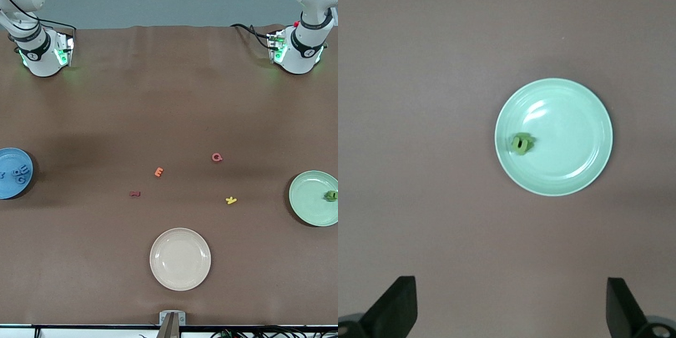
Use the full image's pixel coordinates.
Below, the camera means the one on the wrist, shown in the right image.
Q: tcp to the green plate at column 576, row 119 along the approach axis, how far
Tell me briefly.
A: Around 40.6cm to go.
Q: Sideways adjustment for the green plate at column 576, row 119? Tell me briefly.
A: Roughly 8.6cm right.
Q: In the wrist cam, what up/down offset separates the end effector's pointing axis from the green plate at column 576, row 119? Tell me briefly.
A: Approximately 12.0cm up.
